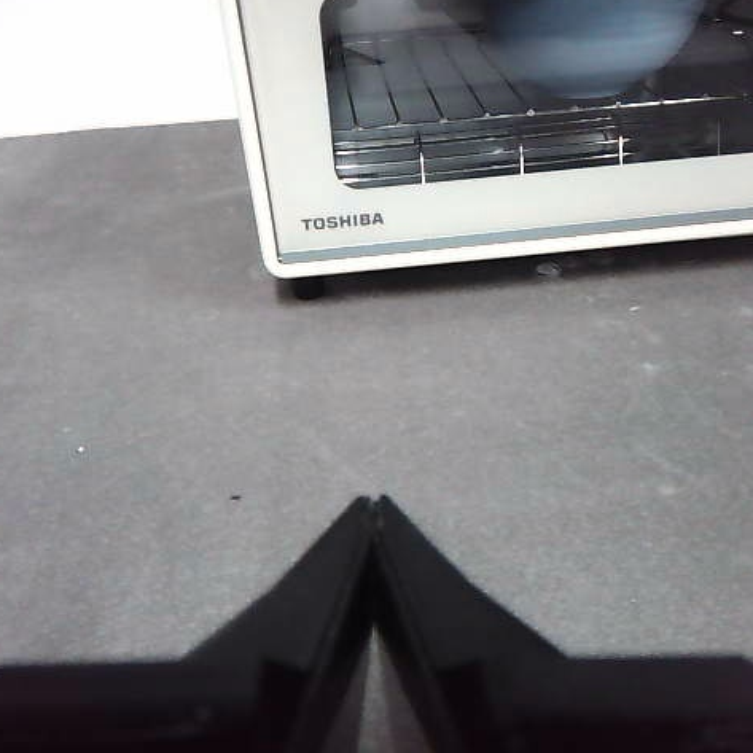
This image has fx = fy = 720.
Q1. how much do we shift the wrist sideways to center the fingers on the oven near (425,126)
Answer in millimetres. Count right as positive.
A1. 24

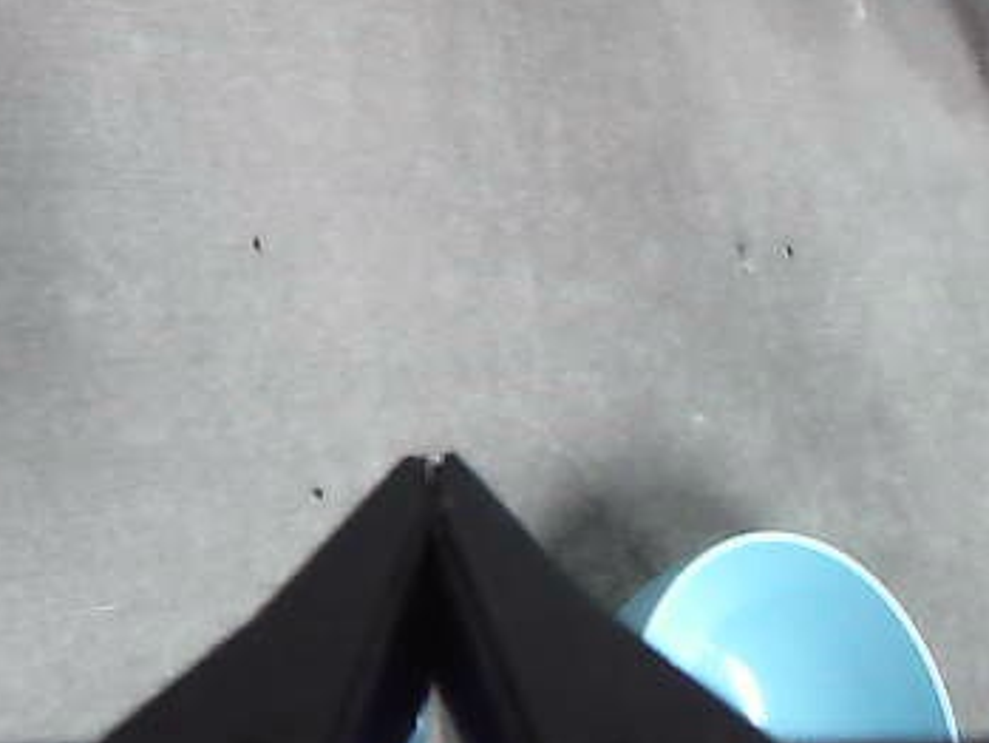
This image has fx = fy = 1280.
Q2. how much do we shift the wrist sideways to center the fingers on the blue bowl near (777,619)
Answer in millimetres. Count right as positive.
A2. 105

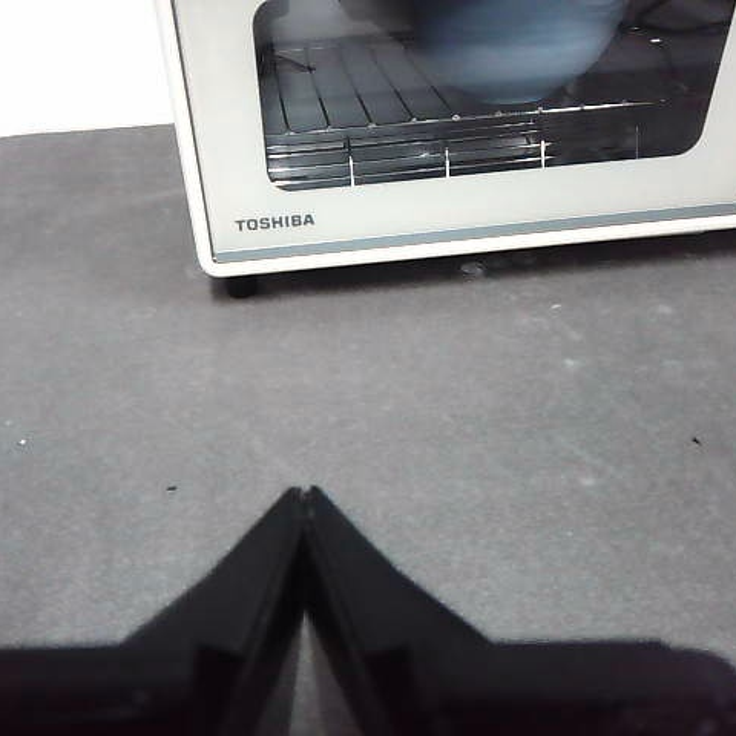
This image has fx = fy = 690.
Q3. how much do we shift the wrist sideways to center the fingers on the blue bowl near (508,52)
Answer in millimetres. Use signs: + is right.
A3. 95

